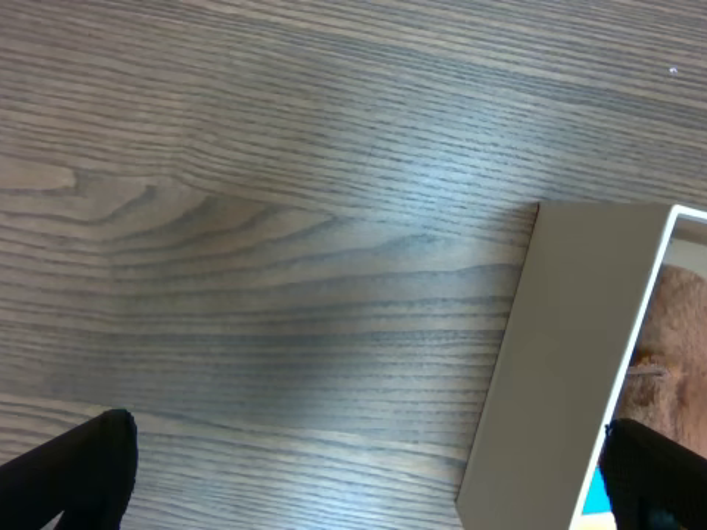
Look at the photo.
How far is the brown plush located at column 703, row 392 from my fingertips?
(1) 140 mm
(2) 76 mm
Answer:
(1)
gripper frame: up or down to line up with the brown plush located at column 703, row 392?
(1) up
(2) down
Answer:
(2)
